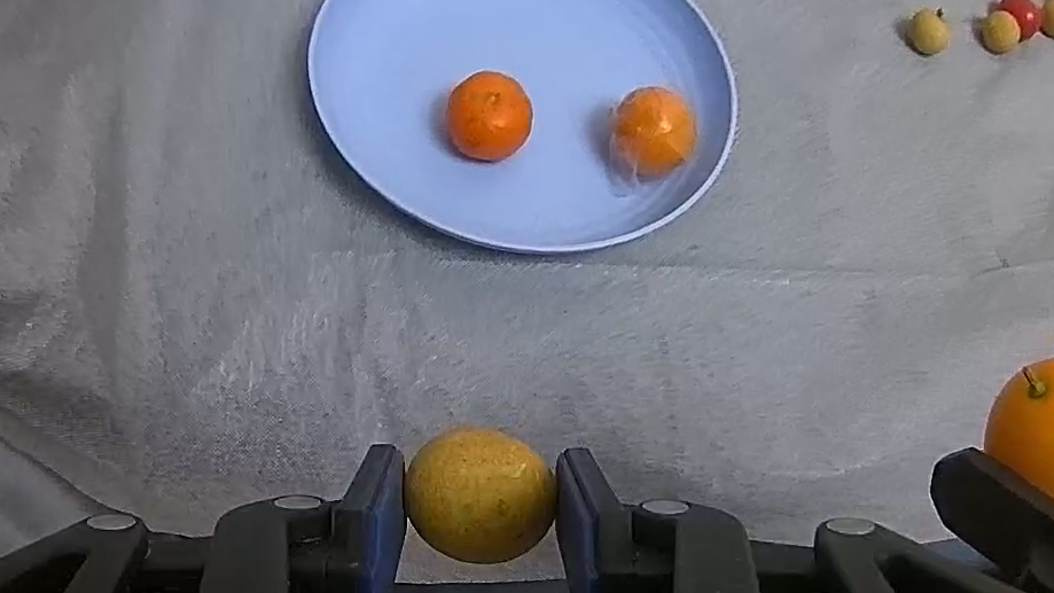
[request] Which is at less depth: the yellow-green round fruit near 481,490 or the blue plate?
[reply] the yellow-green round fruit
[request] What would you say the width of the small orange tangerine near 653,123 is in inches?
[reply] approximately 1.5 in
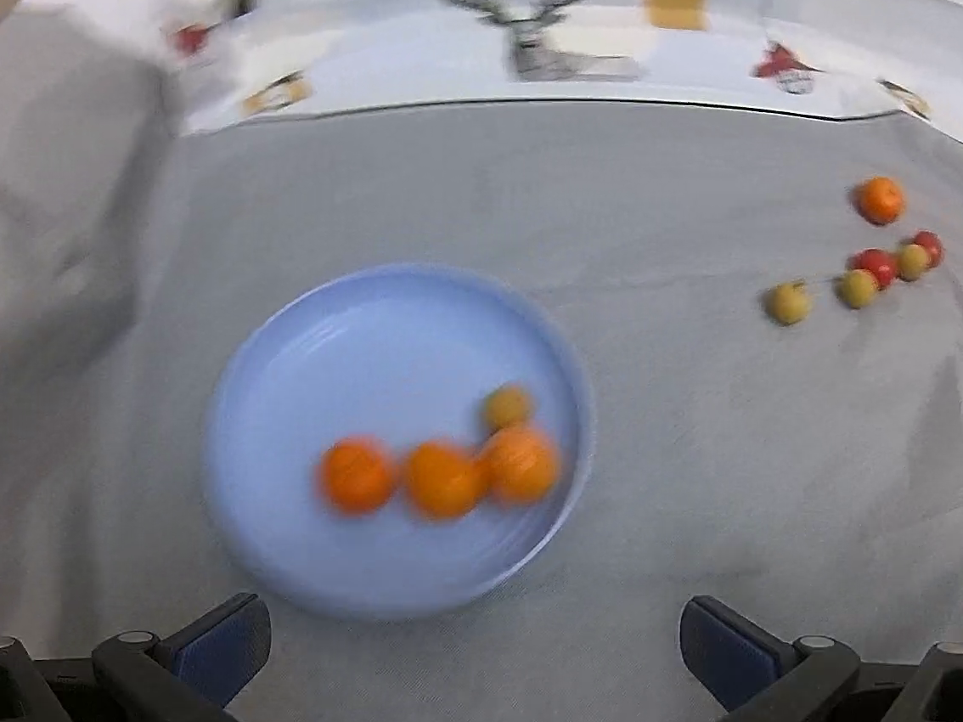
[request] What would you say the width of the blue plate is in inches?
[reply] approximately 7.7 in
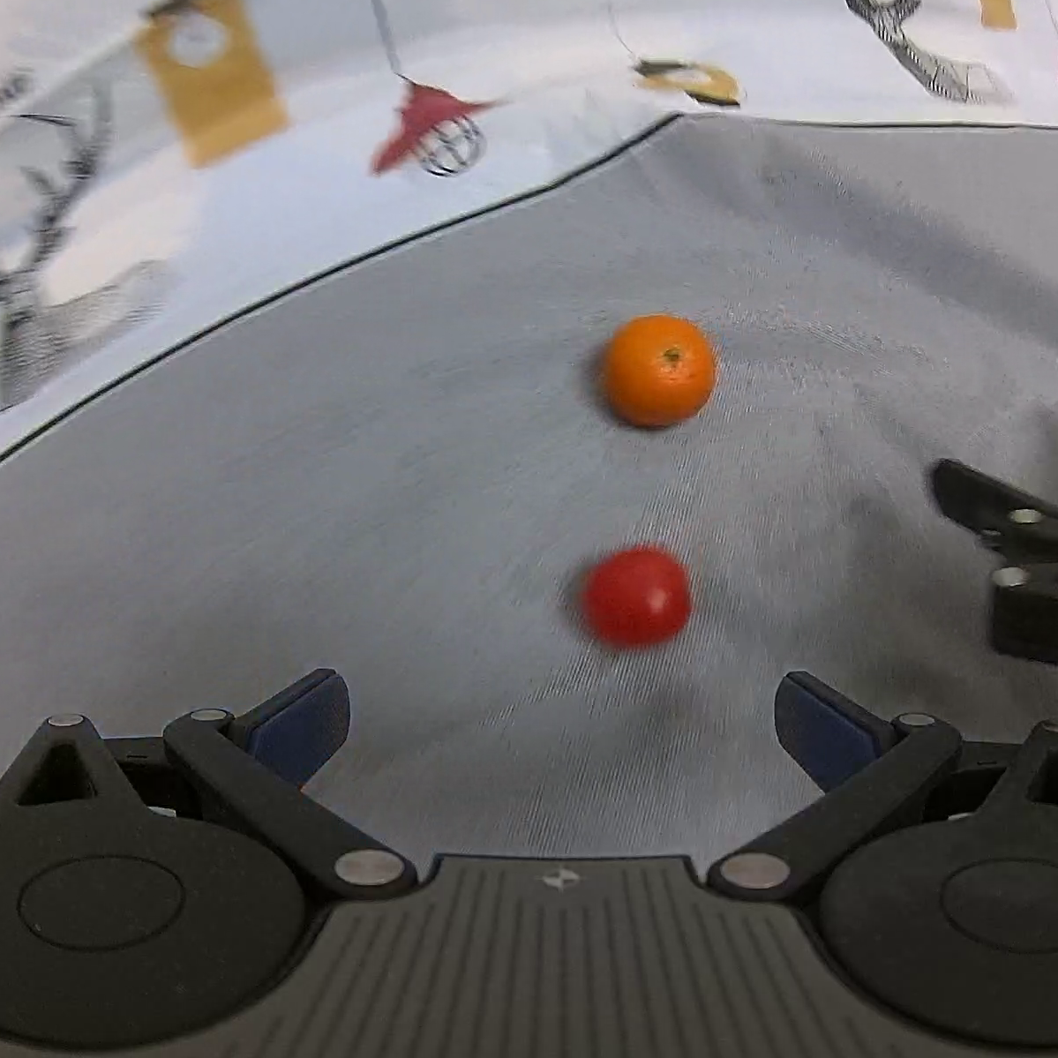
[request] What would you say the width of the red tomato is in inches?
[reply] approximately 1.2 in
